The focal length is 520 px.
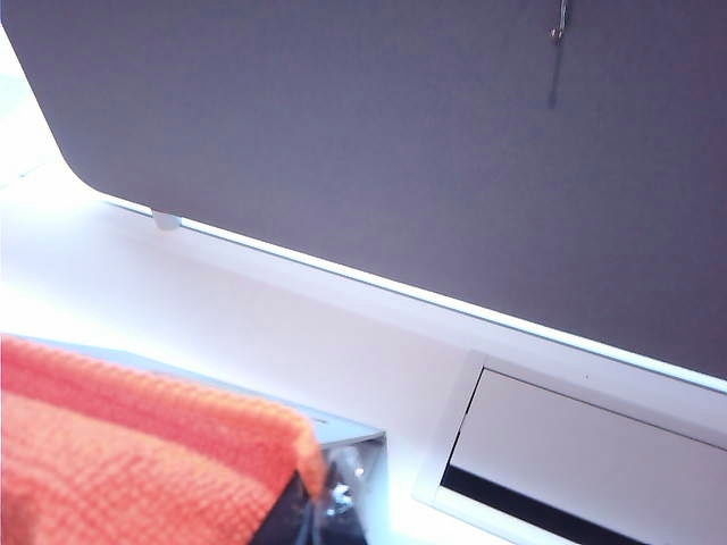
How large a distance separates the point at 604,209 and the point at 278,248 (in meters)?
0.276

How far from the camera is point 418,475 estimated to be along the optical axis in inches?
11.96

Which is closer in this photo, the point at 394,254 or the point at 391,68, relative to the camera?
the point at 391,68

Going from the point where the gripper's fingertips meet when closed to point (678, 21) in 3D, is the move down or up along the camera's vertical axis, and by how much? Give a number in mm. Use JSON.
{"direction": "up", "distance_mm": 144}

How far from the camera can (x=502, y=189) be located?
307 millimetres

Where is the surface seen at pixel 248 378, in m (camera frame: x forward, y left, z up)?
(0.358, 0.084, -0.075)

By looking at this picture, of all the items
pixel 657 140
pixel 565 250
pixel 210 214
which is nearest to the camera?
pixel 657 140

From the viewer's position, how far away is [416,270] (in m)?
0.381

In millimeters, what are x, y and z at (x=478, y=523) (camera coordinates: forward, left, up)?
(282, -59, -138)

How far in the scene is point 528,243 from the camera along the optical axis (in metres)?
0.325

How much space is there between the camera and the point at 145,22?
0.338 meters

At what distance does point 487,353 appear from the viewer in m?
0.372

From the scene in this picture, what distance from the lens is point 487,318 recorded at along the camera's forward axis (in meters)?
0.394

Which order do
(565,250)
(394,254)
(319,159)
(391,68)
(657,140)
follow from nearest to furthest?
(657,140) → (391,68) → (565,250) → (319,159) → (394,254)

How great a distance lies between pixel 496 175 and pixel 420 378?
0.146 m

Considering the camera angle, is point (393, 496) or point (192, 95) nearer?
point (393, 496)

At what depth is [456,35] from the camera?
0.262m

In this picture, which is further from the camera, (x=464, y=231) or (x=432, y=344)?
(x=432, y=344)

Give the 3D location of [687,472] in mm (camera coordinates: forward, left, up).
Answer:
(303, -186, -118)

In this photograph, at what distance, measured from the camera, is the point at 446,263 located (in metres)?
0.364

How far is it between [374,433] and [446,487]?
53 mm

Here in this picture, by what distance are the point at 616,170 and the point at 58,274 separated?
430 millimetres

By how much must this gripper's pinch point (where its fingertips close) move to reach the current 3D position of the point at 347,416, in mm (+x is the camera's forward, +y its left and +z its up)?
(239, 6, -57)

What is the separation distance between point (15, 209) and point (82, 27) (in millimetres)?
236

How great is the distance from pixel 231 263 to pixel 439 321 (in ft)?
0.615

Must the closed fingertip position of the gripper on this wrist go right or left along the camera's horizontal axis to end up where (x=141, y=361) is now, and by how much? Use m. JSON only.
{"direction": "left", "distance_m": 0.154}

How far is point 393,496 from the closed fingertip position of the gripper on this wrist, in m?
0.219
